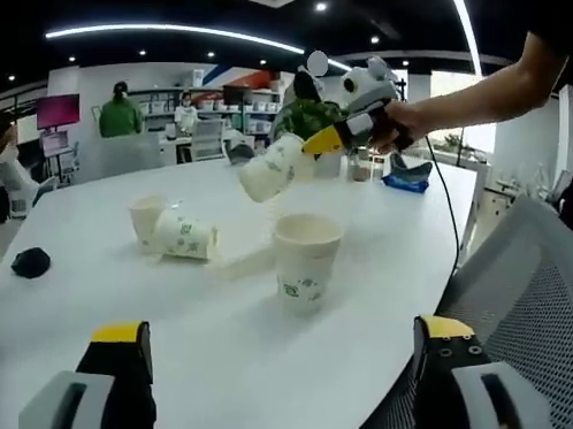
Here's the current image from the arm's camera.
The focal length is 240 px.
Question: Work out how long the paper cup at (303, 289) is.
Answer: 0.107 m

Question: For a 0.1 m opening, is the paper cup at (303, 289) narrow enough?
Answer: yep

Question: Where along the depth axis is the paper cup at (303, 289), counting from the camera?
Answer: 0.241 m

